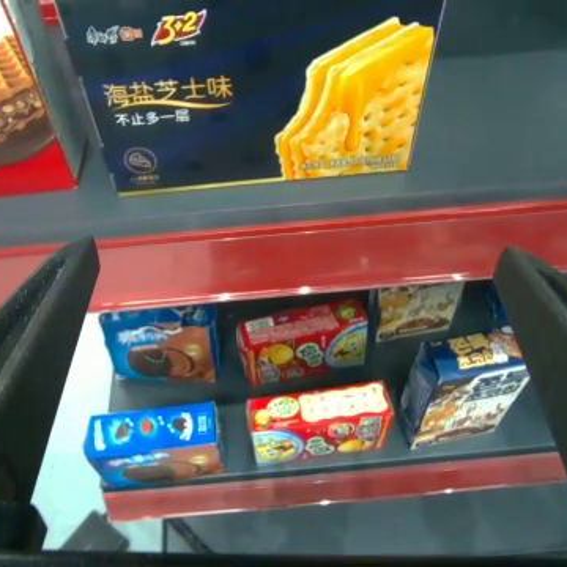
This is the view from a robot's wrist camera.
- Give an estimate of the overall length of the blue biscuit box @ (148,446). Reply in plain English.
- Lengthwise, the blue biscuit box @ (148,446) comes in at around 12.9 centimeters.
